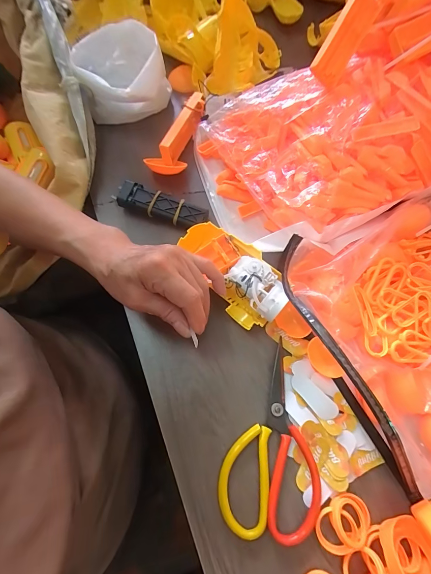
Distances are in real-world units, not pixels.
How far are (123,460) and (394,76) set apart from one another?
0.499 metres

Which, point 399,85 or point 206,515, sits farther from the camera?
point 399,85

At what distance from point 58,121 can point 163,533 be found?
52.5 centimetres

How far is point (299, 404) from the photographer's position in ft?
0.980

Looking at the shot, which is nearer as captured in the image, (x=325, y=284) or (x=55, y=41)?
(x=325, y=284)

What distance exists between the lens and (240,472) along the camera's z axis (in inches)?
11.07

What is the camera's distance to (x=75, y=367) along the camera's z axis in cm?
32.7

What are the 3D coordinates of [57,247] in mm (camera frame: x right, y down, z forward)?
(-150, -37, 280)

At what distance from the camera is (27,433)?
0.692ft

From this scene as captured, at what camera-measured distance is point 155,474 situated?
374mm

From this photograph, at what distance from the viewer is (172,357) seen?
318 millimetres

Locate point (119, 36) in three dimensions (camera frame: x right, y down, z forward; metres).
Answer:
(-0.133, -0.348, 0.408)

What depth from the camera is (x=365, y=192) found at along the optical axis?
0.313 meters

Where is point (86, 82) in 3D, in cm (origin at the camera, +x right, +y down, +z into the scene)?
(-16.6, -26.3, 37.8)

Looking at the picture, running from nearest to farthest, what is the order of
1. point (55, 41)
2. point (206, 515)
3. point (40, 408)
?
1. point (40, 408)
2. point (206, 515)
3. point (55, 41)

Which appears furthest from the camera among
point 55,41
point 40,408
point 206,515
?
point 55,41

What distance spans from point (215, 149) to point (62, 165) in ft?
0.631

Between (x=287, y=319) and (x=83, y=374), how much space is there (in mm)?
237

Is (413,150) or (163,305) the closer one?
(163,305)

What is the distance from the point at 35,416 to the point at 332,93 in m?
0.418

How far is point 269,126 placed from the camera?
354 mm

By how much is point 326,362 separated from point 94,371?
0.263 metres

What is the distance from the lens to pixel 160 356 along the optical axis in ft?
1.045
